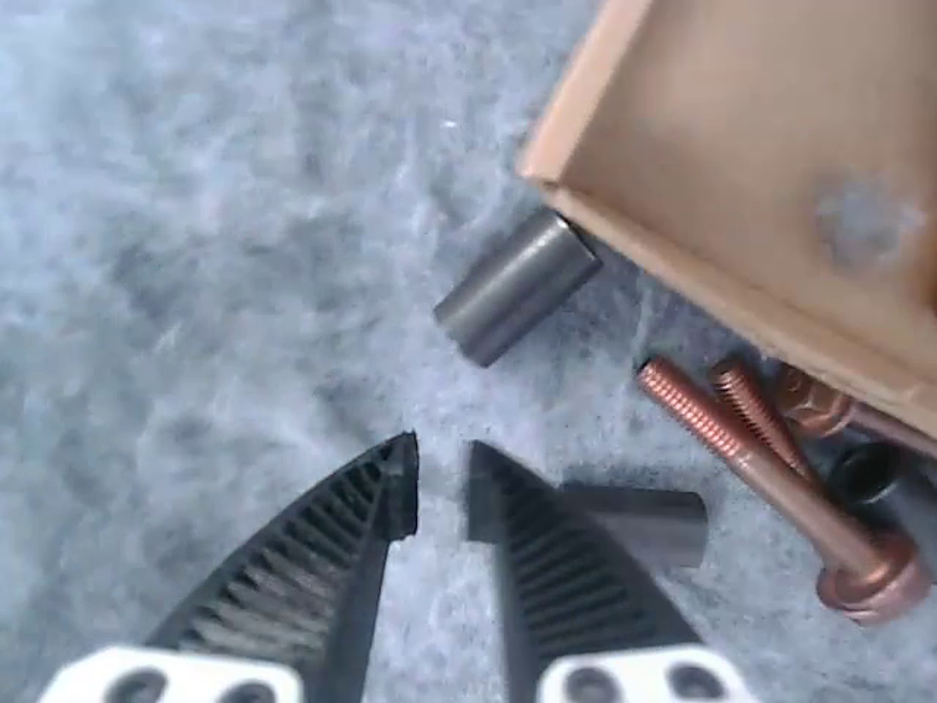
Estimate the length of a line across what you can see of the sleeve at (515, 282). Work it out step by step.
True size ≈ 1.9 cm
Endpoints: (491, 254), (545, 317)
Size in the image = √((545 − 491)² + (317 − 254)²) = 83 px
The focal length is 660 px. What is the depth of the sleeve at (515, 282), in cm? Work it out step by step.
Depth = focal length × true size / size in the image = 660 × 1.9 / 83 = 15.1 cm
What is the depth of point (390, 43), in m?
0.143
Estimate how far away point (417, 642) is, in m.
0.183
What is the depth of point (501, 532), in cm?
10.7
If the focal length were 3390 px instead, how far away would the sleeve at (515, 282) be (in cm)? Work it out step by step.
Depth = focal length × true size / size in the image = 3390 × 1.9 / 83 = 77.6 cm
